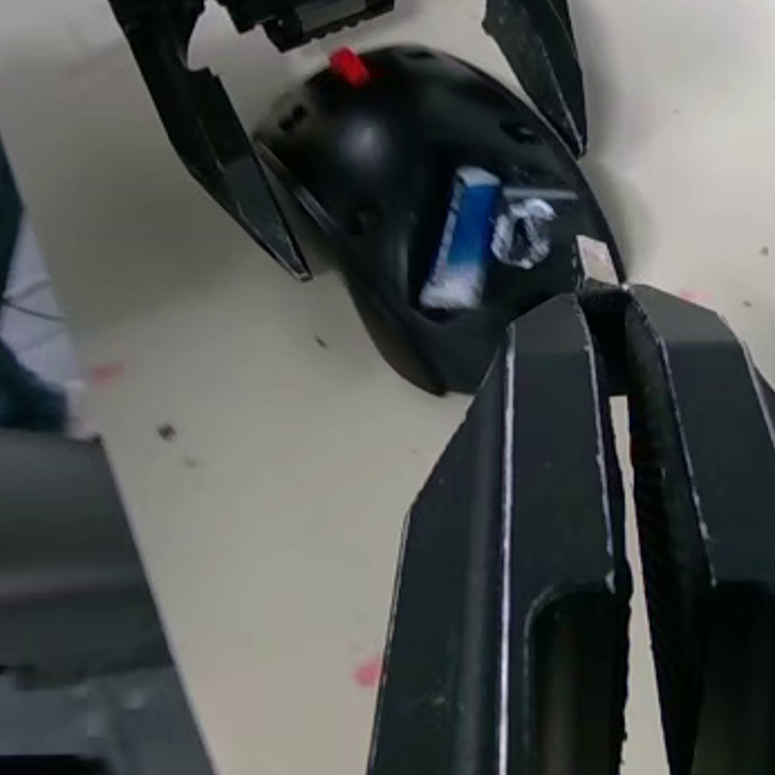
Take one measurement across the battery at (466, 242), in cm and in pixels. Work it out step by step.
Physical span ≈ 3.2 cm
Edge pixels: (447, 309), (487, 171)
Apparent span = √((487 − 447)² + (309 − 171)²) = 144 px
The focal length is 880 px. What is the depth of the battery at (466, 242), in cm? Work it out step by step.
Depth = focal length × physical span / apparent span = 880 × 3.2 / 144 = 19.6 cm
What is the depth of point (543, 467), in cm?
6.6
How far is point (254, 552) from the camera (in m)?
0.162
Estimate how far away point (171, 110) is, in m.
0.194
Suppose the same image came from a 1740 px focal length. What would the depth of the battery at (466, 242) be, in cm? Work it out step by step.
Depth = focal length × physical span / apparent span = 1740 × 3.2 / 144 = 38.7 cm
